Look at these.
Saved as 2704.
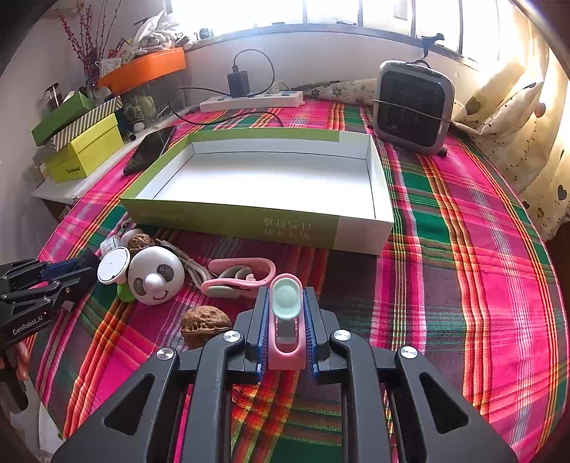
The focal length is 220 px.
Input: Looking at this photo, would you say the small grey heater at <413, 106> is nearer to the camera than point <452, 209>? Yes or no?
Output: No.
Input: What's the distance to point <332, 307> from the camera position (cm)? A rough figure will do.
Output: 13
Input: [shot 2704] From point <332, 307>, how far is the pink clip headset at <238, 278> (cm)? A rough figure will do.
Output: 6
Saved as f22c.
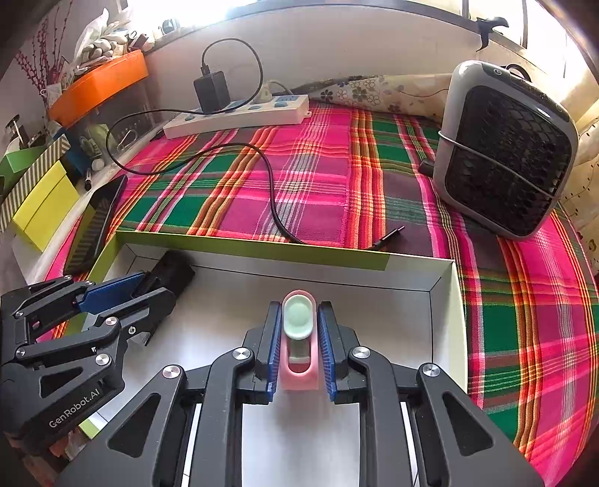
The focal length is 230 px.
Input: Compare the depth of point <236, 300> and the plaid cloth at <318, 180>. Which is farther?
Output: plaid cloth at <318, 180>
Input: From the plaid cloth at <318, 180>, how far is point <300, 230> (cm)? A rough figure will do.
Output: 6
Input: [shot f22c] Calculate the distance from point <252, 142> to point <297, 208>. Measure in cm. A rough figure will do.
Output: 14
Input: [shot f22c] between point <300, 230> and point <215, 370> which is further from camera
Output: point <300, 230>
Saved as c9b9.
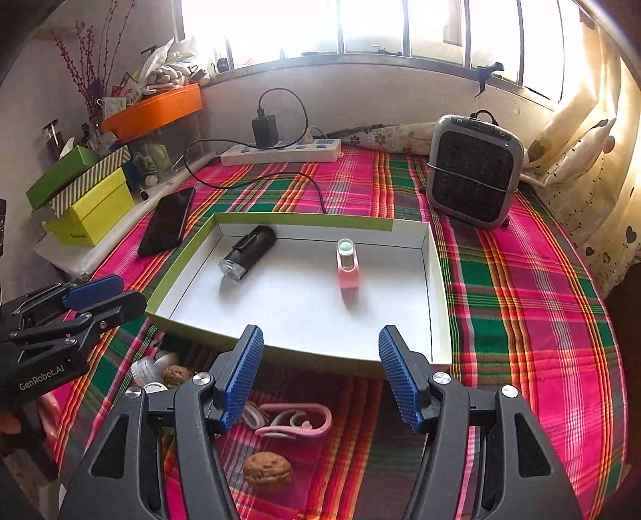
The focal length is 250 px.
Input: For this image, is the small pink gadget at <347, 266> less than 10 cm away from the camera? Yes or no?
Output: No.
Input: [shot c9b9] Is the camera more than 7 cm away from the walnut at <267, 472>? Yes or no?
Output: Yes.
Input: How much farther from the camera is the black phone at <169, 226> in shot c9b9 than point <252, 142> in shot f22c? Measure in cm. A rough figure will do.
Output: 5
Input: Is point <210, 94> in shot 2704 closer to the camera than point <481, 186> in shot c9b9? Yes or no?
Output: No.
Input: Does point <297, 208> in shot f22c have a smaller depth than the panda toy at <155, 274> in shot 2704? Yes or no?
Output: No.
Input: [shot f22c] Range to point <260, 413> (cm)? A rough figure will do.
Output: 10
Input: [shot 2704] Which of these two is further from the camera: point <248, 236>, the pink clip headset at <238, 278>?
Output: point <248, 236>
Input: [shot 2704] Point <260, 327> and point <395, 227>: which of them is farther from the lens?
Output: point <395, 227>
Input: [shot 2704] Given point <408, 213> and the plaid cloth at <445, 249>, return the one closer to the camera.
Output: plaid cloth at <445, 249>
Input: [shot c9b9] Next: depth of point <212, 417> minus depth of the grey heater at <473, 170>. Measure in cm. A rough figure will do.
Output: -17
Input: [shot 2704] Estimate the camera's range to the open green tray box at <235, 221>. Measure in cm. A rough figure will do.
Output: 16
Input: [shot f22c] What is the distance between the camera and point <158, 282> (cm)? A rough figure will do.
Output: 13
